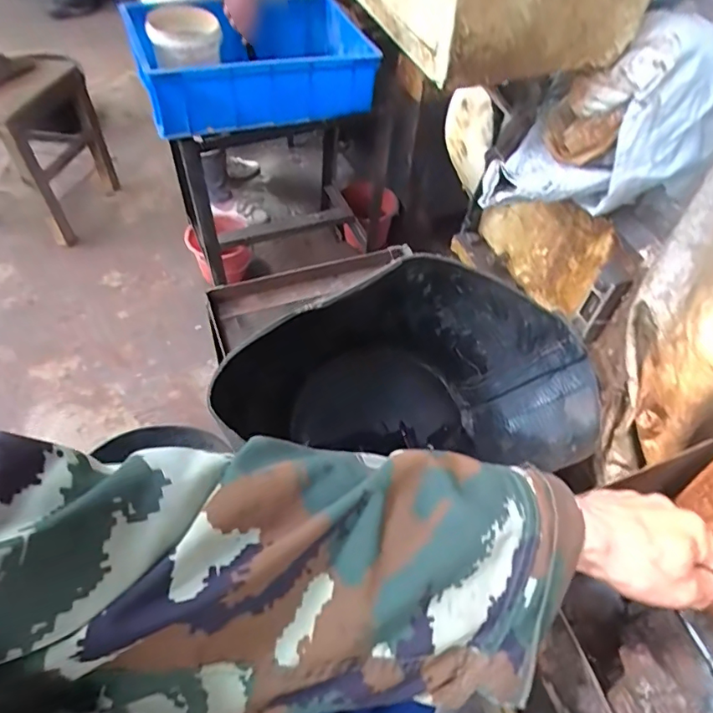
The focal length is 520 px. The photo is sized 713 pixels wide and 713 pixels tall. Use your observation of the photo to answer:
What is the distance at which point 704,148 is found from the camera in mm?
529

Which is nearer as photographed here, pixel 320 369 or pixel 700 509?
pixel 700 509

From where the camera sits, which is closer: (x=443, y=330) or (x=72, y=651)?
(x=72, y=651)

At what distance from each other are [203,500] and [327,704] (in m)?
0.14

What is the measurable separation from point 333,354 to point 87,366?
1233 mm

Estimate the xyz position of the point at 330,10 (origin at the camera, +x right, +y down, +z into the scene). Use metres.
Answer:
(-0.065, -0.858, 1.290)

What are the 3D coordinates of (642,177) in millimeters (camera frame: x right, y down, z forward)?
(291, -182, 527)

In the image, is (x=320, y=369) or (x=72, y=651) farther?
(x=320, y=369)

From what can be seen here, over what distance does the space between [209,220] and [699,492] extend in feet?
4.29

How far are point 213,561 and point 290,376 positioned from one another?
55.2cm

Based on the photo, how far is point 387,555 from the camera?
26.7 centimetres

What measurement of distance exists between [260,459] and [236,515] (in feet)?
0.13

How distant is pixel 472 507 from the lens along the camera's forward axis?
0.29 meters

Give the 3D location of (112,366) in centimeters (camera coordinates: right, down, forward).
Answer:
(-79.8, 3.2, 170.6)

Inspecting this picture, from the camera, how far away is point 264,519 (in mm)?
248

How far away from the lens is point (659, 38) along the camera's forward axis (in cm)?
45.6

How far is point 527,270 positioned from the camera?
77.9 centimetres

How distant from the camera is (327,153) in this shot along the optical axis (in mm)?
1704

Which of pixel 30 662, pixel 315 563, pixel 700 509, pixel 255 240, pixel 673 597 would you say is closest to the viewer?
pixel 30 662

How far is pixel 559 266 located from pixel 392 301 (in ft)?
0.77

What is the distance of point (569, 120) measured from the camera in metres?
0.57

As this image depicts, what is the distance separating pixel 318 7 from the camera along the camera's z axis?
129.0cm

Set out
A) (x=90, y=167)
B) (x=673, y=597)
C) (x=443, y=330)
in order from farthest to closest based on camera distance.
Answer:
1. (x=90, y=167)
2. (x=443, y=330)
3. (x=673, y=597)
